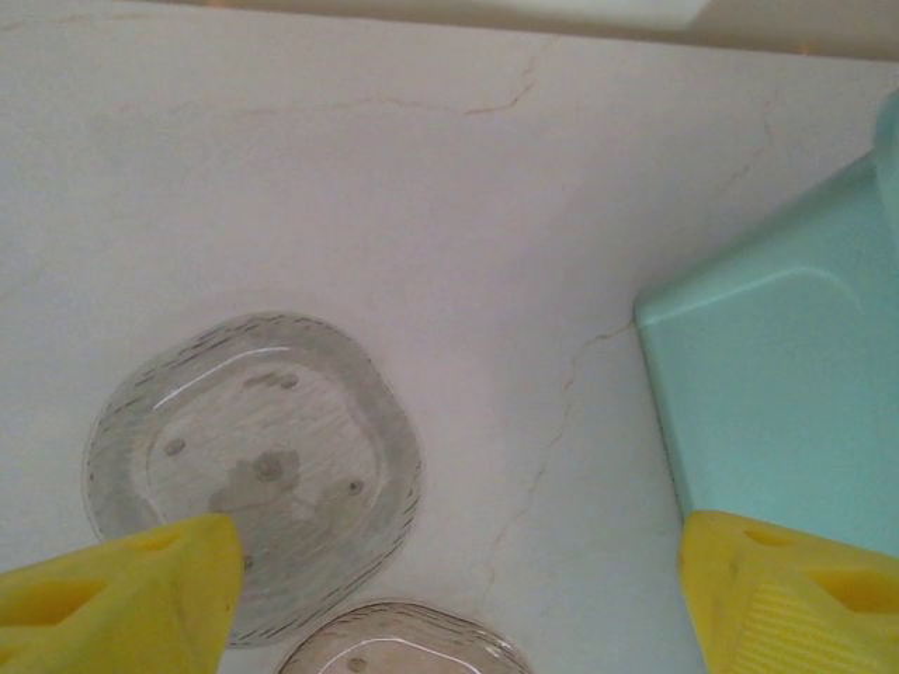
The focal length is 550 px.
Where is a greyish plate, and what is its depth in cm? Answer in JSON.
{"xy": [254, 450], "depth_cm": 27.8}
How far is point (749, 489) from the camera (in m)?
0.29
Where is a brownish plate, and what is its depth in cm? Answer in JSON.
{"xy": [402, 639], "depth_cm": 27.8}
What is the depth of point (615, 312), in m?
0.36
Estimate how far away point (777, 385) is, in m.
0.26
